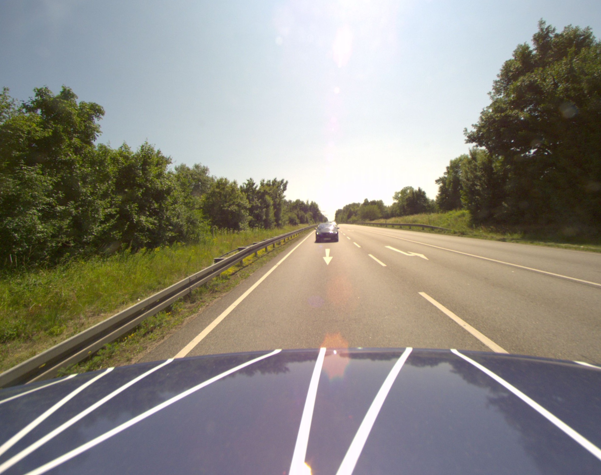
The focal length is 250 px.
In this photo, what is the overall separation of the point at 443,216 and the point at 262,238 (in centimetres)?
2246

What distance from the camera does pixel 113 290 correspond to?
7055 mm

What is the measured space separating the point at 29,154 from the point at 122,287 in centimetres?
448

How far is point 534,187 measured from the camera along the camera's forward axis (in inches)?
590

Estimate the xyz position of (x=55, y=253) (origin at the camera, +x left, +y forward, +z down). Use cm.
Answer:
(646, 749, 38)

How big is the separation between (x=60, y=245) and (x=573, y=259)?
16.3 metres

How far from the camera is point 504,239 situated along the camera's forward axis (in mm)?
13916

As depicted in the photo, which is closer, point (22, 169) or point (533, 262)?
point (22, 169)

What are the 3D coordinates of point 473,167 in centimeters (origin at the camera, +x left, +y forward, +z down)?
(-1602, 2160, -642)

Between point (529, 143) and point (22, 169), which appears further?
point (529, 143)

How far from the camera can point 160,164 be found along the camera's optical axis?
12.5 metres

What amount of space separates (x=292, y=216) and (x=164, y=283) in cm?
4418

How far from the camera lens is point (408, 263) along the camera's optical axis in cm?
886

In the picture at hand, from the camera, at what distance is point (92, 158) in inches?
325

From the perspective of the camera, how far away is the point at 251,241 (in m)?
19.4

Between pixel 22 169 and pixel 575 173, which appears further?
pixel 575 173

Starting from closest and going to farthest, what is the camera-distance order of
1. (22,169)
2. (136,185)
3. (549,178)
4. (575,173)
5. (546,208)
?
(22,169) < (136,185) < (575,173) < (549,178) < (546,208)

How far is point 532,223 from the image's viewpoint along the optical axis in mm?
15515

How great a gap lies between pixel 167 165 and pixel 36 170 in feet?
18.2

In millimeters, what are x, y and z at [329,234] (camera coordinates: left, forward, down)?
(-2174, 18113, -233)

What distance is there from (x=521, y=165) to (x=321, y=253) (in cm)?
1488

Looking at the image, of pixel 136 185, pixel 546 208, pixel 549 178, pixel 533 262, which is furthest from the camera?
pixel 546 208

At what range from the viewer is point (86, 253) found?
25.7ft
